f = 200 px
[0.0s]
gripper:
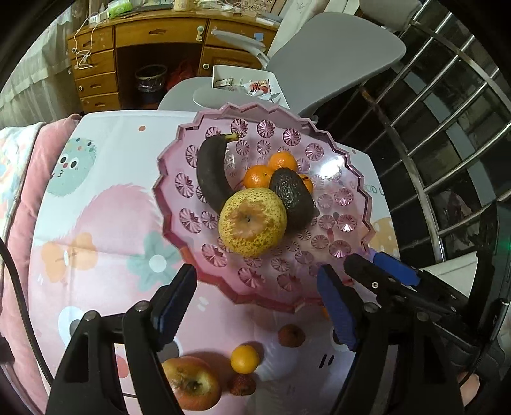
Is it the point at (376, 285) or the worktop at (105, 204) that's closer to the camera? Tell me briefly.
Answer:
Pretty sure it's the point at (376, 285).
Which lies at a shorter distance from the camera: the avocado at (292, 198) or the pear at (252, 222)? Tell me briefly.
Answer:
The pear, by the look of it.
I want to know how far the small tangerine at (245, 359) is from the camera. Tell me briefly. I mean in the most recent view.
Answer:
Maybe 16.4cm.
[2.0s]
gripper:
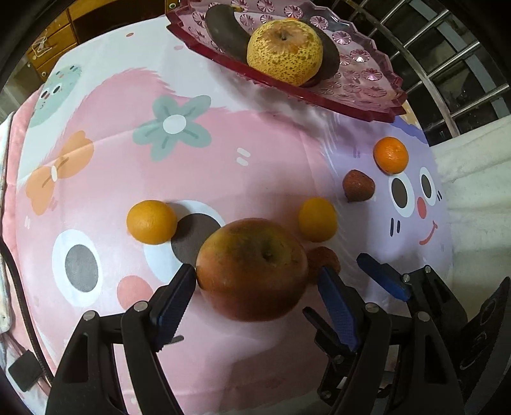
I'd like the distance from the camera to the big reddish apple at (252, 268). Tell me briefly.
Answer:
Estimated at 9.3cm.
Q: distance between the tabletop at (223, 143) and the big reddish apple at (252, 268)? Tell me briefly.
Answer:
About 10.9cm apart.
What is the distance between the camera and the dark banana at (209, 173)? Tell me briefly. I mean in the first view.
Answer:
It's 21.0cm away.
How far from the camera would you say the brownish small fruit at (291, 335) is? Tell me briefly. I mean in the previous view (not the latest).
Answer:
Looks like 19.0cm.
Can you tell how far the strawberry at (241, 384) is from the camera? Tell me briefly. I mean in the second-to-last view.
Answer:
Depth: 15.2cm.
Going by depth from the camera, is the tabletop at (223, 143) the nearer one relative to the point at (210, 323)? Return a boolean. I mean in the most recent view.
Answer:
False
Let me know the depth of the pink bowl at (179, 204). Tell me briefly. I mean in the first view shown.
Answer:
Looks like 18.3cm.
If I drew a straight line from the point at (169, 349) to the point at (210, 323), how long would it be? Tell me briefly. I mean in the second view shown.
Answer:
Looks like 4.5cm.
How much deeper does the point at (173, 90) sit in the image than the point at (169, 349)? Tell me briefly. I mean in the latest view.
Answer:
By about 3.0cm.
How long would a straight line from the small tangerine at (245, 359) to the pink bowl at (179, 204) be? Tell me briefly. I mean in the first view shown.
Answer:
Somewhere around 17.3cm.
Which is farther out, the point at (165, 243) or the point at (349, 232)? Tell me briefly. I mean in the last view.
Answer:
The more distant is the point at (349, 232).
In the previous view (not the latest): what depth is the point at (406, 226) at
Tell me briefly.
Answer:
Estimated at 41.7cm.
